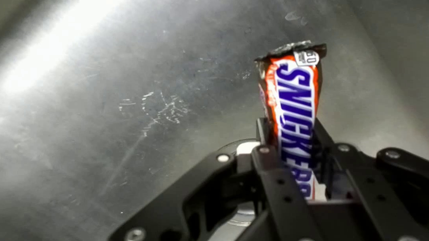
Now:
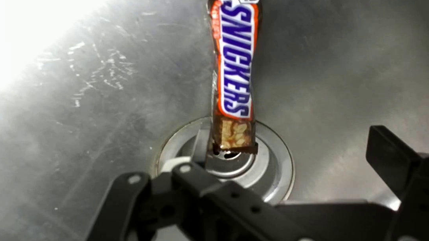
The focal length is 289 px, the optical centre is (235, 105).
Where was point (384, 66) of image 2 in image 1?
[371, 102]
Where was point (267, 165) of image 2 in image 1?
hidden
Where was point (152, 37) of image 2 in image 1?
[204, 86]
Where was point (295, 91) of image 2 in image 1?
hidden
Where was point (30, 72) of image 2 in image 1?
[113, 113]
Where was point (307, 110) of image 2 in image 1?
hidden
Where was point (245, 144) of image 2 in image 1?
hidden
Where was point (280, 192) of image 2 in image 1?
hidden
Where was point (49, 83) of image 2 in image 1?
[125, 120]
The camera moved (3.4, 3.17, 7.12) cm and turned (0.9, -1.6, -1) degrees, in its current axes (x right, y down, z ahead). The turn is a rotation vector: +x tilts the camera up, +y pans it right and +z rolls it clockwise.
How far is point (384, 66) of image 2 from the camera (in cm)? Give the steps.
Match in image 1: (371, 102)
Lens distortion: small
Without the rotation = (371, 102) rotated by (-0.9, 1.6, 1) degrees = (381, 109)
Disparity in y = 109 - 66 = 43 px
Pixels from centre = 109 - 105 = 4 px
Depth = (focal length * move down - pixels from centre * move ahead) / disparity = (289 * 3.17 - 4 * 7.12) / 43 = (916.13 - 28.48) / 43 = 887.65 / 43 = 20.6 cm
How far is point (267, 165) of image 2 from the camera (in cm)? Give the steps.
Match in image 1: hidden, so can't triangulate
Depth ≈ 25.2 cm
